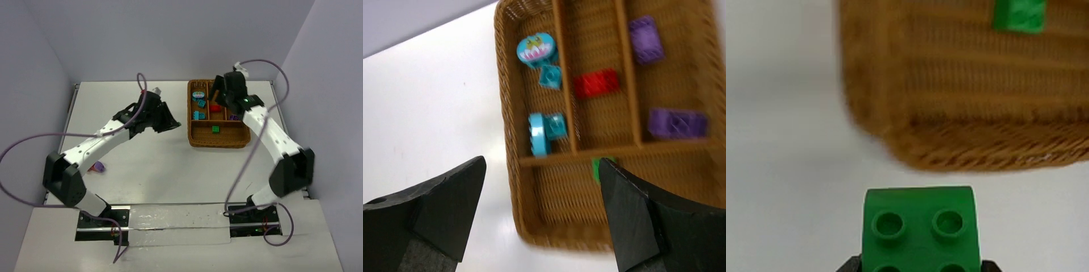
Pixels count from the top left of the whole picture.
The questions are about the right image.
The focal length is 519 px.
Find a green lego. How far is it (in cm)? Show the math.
Location: (1020, 4)
Opposite edges: (994, 4), (1045, 8)
Apparent size = √((1045 − 994)² + (8 − 4)²) = 51 px
True size ≈ 3.7 cm
Depth = focal length × true size / apparent size = 519 × 3.7 / 51 = 37.7 cm
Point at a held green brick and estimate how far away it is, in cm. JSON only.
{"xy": [920, 263], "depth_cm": 13.8}
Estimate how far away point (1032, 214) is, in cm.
45.7
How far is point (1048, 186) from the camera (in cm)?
46.0
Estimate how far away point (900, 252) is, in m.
0.140
